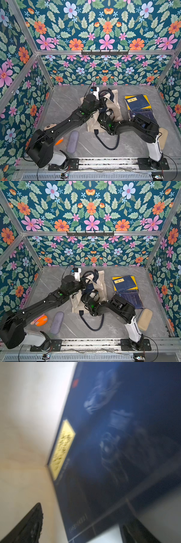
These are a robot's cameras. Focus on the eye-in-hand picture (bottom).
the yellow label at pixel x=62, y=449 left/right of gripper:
Left
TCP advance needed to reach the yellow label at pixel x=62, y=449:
78 millimetres
